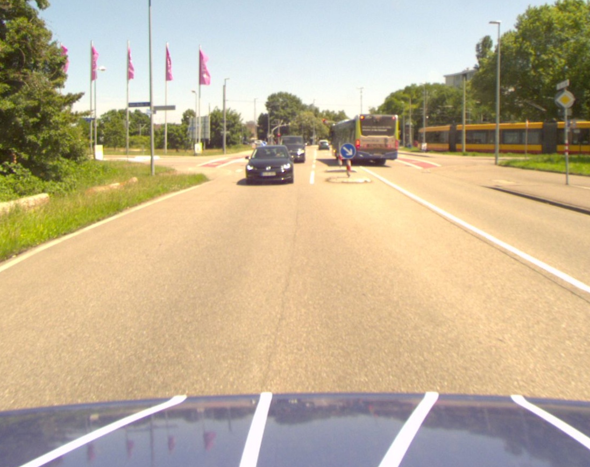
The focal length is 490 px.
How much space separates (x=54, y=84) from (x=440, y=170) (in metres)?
19.4

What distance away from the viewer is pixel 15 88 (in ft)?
55.2

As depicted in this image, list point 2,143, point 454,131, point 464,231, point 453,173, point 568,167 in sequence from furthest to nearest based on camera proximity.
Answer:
point 454,131 > point 453,173 > point 568,167 > point 2,143 > point 464,231

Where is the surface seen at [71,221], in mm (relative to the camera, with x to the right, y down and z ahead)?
(-4313, -245, 9243)

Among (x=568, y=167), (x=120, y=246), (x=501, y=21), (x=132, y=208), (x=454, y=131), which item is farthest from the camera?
(x=454, y=131)

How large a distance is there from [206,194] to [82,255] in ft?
27.3

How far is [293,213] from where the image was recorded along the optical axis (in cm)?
1142

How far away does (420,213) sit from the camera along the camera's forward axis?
1112 centimetres

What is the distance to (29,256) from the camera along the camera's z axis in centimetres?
728

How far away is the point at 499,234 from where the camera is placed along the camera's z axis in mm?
8903

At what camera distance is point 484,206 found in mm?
12941

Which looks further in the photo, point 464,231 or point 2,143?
point 2,143

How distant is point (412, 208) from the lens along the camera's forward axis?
1210cm

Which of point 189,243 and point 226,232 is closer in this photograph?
point 189,243

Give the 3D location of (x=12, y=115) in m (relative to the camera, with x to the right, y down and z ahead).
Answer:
(-9.27, -3.81, 15.06)

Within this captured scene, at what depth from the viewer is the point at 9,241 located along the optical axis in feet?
25.5

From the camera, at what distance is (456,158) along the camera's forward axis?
40923mm

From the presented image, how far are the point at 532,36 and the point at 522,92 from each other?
7.59 m

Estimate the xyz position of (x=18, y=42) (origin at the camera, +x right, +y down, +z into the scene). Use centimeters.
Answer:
(-914, -619, 1477)

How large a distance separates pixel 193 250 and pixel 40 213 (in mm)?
4730

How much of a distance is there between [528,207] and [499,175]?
9.82 m

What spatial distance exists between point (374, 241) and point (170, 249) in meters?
3.33

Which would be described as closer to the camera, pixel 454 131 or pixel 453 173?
pixel 453 173
